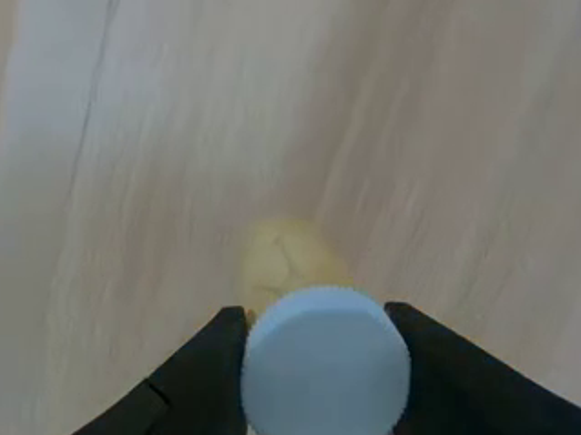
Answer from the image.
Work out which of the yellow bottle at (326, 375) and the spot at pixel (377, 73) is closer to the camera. the yellow bottle at (326, 375)
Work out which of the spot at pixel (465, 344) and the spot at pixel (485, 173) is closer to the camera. the spot at pixel (465, 344)
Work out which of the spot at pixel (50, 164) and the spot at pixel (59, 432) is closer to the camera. the spot at pixel (59, 432)
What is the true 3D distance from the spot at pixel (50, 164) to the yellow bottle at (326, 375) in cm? 14.6 cm
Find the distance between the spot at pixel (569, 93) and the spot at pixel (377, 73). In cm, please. 4.9 cm
